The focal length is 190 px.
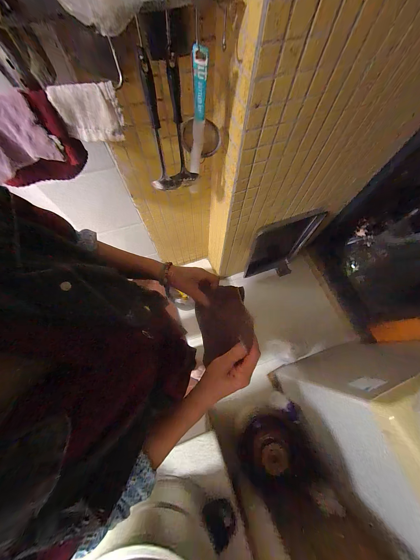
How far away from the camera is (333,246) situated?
1.488 metres

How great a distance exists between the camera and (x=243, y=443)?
931 mm

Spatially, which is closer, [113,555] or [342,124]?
[113,555]

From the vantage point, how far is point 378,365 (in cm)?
99.2

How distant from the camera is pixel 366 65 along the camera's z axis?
46.2cm

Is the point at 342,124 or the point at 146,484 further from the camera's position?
the point at 342,124

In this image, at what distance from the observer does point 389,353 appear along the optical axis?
38.99 inches

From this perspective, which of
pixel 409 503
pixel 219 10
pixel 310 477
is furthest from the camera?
pixel 310 477

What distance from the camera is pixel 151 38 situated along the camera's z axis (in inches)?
15.78

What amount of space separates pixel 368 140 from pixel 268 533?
4.755 feet

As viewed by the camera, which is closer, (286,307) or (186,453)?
(186,453)

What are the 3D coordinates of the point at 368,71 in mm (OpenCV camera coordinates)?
(387, -509, 475)

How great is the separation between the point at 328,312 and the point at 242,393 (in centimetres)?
76.3

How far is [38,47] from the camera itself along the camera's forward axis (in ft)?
1.116

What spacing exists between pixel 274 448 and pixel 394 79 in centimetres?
134.4

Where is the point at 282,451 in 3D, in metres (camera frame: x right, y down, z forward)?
(0.321, 0.755, 0.858)

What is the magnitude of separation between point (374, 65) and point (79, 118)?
68.6cm

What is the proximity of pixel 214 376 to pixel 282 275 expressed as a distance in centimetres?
132.5

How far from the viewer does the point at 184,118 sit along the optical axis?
0.502 meters

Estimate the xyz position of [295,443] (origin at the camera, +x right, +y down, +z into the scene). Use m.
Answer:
(0.382, 0.726, 0.866)

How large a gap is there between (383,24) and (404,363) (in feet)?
3.967

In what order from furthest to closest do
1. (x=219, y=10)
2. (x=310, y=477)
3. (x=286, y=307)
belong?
1. (x=286, y=307)
2. (x=310, y=477)
3. (x=219, y=10)

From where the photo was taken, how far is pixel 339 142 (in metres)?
0.667
